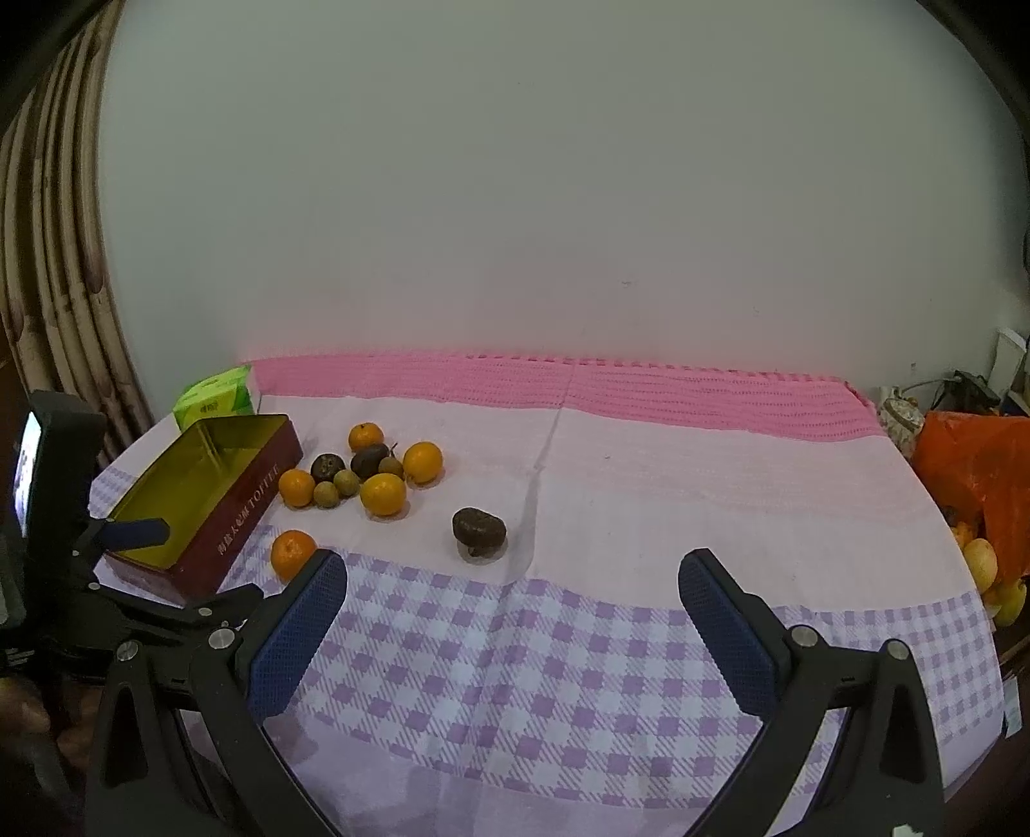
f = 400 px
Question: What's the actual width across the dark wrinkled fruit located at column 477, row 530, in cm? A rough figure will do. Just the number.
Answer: 3

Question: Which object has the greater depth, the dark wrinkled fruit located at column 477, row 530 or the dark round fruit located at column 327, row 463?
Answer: dark round fruit

